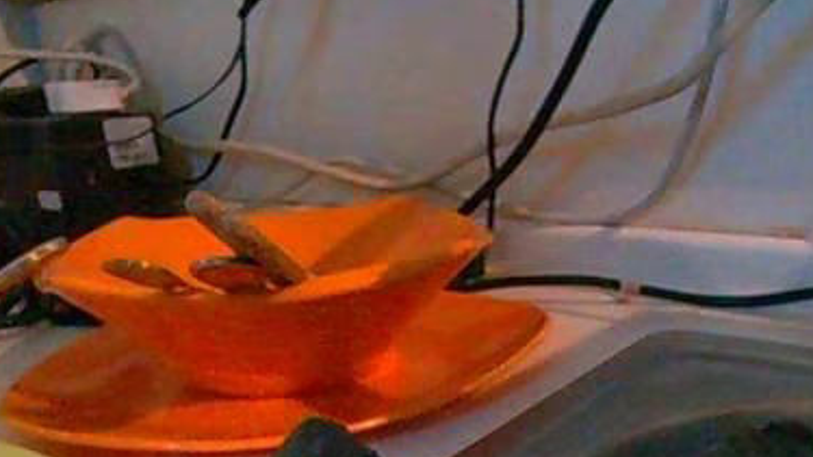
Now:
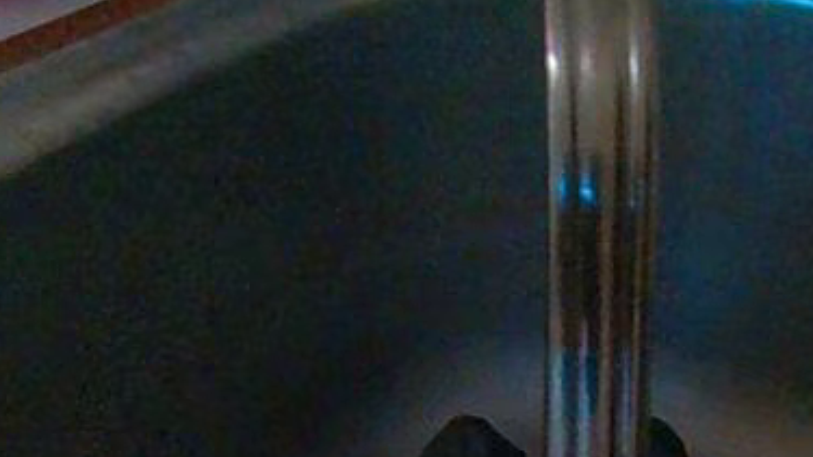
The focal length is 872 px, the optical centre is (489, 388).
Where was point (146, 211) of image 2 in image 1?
out of view
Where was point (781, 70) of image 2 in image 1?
out of view
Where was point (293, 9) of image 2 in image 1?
[596, 448]
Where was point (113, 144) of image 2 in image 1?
out of view
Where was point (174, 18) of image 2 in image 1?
out of view
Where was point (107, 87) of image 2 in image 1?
out of view
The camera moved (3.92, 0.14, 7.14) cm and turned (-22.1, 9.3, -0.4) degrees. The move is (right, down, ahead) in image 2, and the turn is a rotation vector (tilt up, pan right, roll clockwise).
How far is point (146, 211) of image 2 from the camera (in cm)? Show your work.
Match in image 1: out of view, so can't triangulate
Depth by eye ≈ 20.1 cm
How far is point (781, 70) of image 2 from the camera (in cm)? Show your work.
Match in image 1: out of view, so can't triangulate
Depth by eye ≈ 25.6 cm
